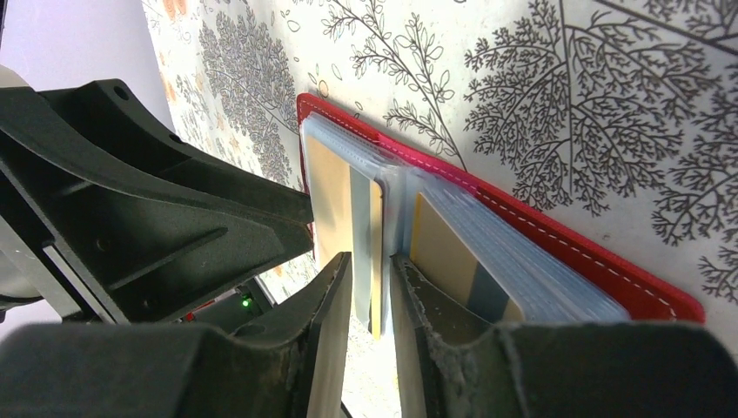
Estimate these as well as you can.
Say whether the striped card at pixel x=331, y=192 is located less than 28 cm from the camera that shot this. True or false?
true
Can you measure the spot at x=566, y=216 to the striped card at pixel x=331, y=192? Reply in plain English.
Roughly 9.9 cm in a straight line.
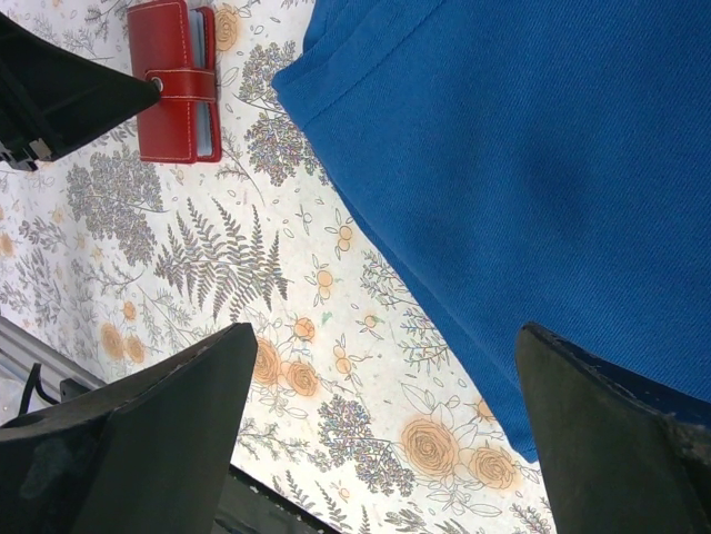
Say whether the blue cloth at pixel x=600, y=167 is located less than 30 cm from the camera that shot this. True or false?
true
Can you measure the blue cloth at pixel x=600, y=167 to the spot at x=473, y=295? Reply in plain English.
Roughly 8.2 cm in a straight line.
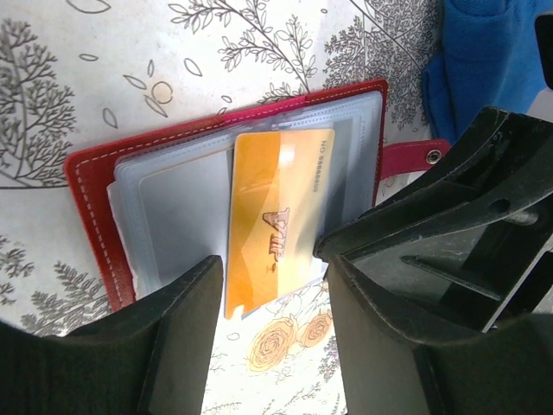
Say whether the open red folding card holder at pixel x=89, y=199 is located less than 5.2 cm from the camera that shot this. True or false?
false
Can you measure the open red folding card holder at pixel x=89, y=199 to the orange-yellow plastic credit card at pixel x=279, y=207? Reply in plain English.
Roughly 7.6 cm in a straight line.
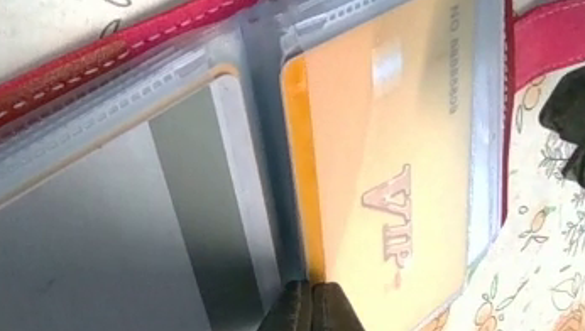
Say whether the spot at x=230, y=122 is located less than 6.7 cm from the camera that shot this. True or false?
false
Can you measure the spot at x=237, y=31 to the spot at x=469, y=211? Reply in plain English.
Roughly 8.8 cm in a straight line.
